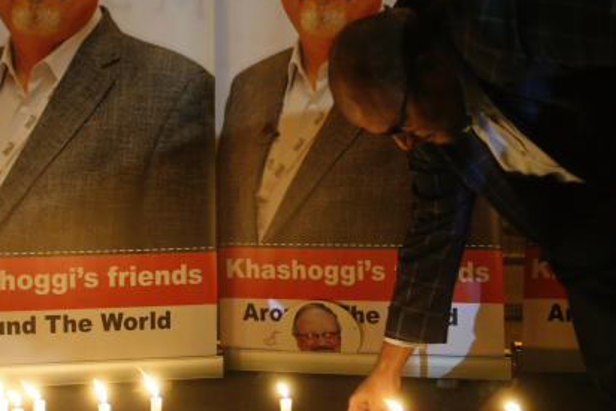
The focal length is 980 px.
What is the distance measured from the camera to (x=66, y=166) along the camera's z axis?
4209 mm

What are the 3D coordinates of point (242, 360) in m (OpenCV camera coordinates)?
(-0.30, 0.70, 4.51)

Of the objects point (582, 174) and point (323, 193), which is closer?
point (582, 174)

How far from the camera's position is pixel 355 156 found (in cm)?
434

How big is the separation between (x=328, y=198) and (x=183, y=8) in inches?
41.6

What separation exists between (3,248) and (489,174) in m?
2.25

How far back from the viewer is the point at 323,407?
13.3 feet

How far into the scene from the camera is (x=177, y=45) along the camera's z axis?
4.25 meters

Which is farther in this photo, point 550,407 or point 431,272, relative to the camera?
point 550,407

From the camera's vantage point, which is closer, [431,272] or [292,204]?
[431,272]

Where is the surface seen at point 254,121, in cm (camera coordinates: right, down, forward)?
(-24, -38, 440)

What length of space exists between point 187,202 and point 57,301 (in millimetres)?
703

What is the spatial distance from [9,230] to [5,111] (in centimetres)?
52

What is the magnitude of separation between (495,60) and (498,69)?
1.2 inches

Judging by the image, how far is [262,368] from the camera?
449 centimetres

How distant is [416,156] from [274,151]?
146 centimetres

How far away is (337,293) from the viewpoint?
440cm

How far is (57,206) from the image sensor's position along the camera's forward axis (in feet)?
13.8

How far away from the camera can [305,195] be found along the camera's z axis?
4373 mm

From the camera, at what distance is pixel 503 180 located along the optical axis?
9.72ft

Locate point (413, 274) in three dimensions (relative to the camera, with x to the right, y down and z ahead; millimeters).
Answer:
(326, 210, 3112)
